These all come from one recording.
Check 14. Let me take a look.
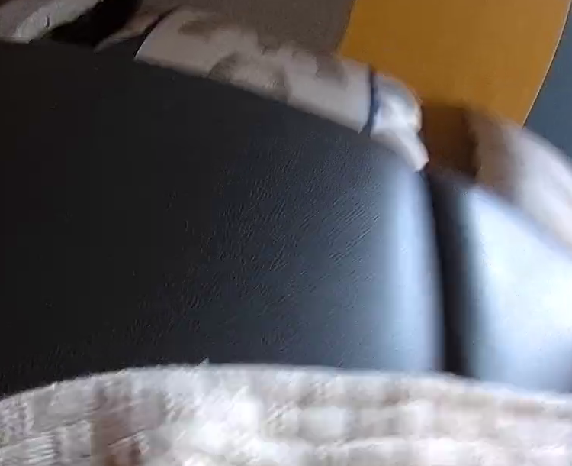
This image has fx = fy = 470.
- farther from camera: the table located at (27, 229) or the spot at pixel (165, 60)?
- The spot at pixel (165, 60)
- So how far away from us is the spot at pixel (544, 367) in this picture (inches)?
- 9.3 inches
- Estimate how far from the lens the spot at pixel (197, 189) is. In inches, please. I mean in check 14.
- 9.8 inches
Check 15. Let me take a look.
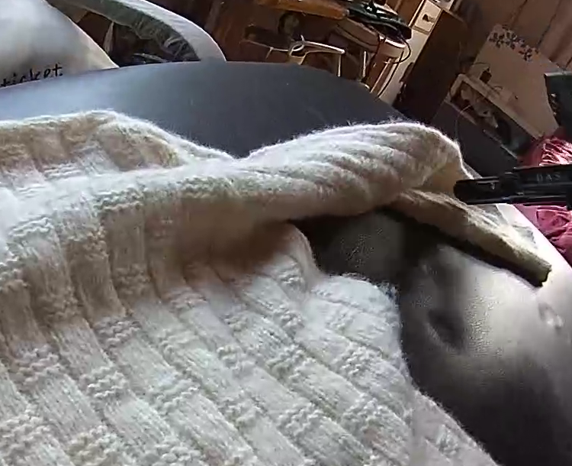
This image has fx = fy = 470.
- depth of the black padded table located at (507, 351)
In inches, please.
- 12.0 inches
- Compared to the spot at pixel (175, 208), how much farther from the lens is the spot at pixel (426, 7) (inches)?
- 67.8 inches
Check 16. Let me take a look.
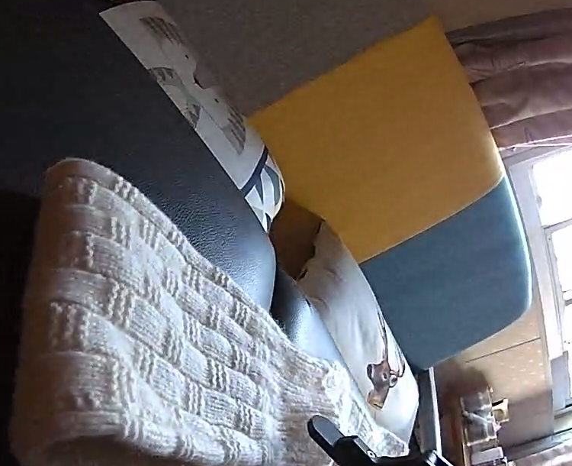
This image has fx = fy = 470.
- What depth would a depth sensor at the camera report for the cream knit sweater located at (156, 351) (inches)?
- 7.3 inches
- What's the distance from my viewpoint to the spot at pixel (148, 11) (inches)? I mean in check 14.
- 27.5 inches
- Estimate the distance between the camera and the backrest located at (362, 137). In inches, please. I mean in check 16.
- 36.1 inches
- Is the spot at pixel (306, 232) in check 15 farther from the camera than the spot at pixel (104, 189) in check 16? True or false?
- True
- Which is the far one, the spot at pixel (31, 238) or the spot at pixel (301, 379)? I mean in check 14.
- The spot at pixel (31, 238)
